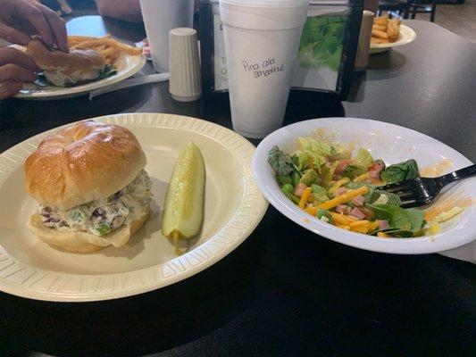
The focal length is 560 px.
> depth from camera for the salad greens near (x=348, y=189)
0.527 metres.
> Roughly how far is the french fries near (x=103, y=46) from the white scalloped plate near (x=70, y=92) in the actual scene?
0.159 metres.
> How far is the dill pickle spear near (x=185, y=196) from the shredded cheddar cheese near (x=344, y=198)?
0.161 metres.
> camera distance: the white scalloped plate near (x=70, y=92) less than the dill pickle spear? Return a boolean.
False
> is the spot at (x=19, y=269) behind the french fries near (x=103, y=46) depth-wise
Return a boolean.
False
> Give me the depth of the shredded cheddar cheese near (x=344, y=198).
0.513 metres.
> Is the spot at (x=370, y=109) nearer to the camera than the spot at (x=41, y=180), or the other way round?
The spot at (x=41, y=180).
